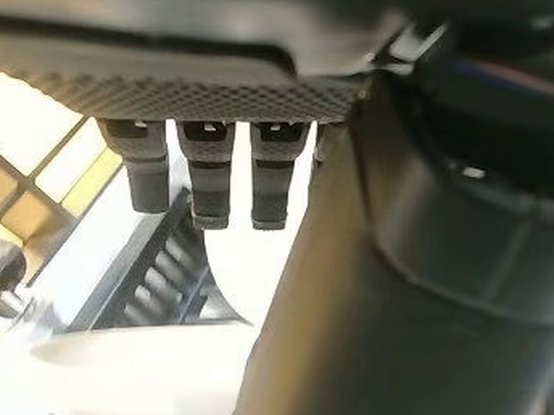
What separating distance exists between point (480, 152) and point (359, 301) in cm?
2.1

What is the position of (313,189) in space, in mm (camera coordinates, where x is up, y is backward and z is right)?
(2, -69, 5)

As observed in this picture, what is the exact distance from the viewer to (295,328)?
2.61 inches

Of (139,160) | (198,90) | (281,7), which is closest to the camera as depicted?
(281,7)

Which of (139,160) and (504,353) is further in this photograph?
(139,160)

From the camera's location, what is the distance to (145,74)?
0.07 metres

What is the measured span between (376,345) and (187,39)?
4.3 cm

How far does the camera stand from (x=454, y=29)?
2.13 inches

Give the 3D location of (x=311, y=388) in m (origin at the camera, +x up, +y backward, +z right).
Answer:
(-0.025, -0.066, 0.005)

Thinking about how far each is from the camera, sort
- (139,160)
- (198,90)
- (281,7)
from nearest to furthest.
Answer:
(281,7) < (198,90) < (139,160)

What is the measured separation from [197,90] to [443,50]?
0.120 feet

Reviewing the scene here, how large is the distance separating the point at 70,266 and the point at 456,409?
0.47 meters

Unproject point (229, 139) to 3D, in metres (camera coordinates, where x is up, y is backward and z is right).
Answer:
(0.018, -0.131, -0.013)

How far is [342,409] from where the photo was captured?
2.55 inches

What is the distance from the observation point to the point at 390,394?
0.06 meters

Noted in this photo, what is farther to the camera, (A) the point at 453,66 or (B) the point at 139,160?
(B) the point at 139,160

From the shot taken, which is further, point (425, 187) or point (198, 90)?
point (198, 90)

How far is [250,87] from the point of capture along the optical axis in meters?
0.07

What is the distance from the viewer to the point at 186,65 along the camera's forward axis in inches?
2.62

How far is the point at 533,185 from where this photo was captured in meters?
0.05

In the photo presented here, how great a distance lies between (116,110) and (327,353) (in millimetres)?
56

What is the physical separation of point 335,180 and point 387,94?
11mm

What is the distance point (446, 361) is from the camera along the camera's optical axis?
5.9 cm
